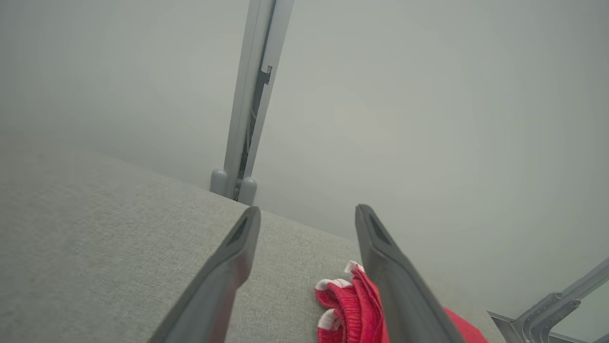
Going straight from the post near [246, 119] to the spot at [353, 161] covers 26.6 centimetres.
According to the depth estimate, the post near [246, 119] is 54.9 centimetres from the camera.
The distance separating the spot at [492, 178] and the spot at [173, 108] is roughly 74.2 centimetres.
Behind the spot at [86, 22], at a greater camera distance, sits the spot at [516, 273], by 17.2 centimetres.
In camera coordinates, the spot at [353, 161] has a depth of 56.1 centimetres.
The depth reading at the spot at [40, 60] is 51.1 centimetres.
